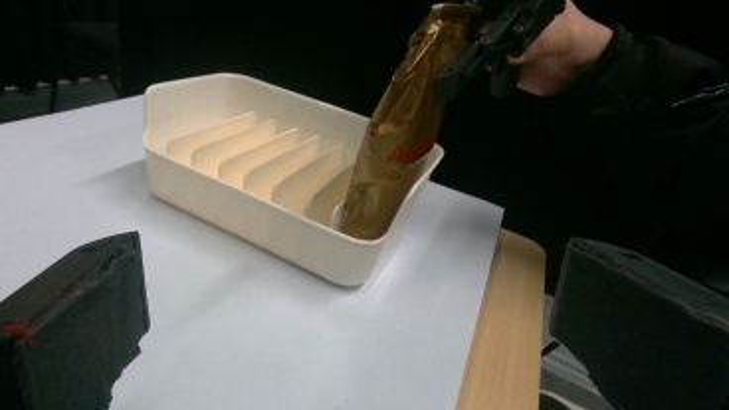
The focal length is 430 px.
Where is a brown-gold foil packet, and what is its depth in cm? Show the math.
Location: (401, 133)
Endpoints: (377, 109), (437, 129)
Apparent size = sqrt((437 - 377)^2 + (129 - 109)^2) = 63 px
Actual size: about 4.5 cm
Depth = focal length * actual size / apparent size = 430 * 4.5 / 63 = 30.7 cm
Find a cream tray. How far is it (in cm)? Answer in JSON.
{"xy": [278, 199], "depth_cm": 32.6}
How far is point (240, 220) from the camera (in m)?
0.341
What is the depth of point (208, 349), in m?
0.258
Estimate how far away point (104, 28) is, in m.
1.653
